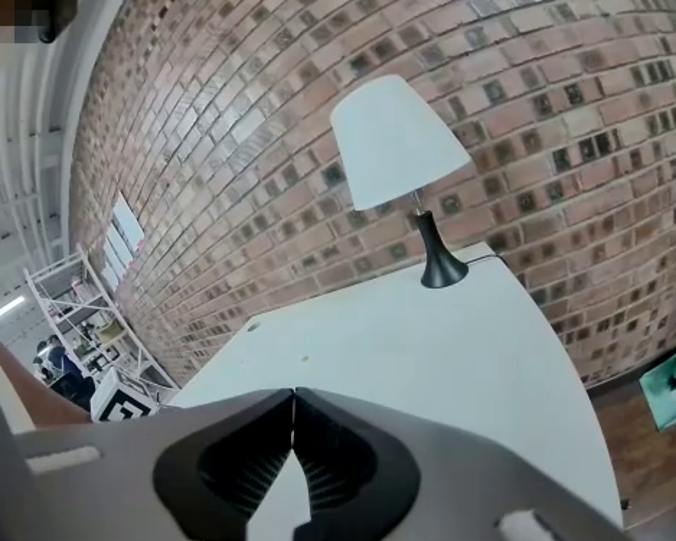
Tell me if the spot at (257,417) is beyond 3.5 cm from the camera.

Yep.

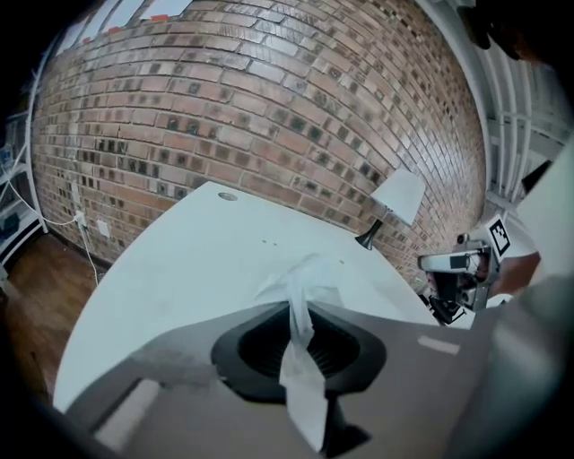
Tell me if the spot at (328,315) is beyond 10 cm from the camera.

Nope.

